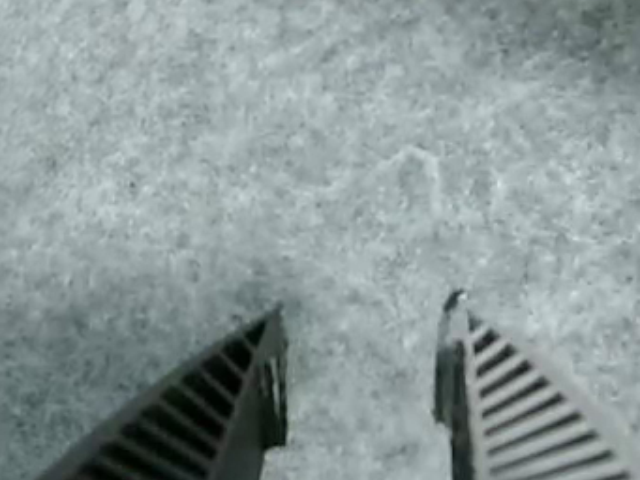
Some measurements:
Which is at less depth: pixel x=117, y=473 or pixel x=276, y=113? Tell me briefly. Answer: Pixel x=117, y=473 sits closer.
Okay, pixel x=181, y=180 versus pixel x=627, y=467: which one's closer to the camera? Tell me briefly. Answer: Pixel x=627, y=467 is closest.
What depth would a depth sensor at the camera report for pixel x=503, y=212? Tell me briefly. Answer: I'd estimate 172 millimetres.
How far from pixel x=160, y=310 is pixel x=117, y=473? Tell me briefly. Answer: roughly 88 millimetres
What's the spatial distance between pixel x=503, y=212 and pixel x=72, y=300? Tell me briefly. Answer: Just about 95 millimetres.
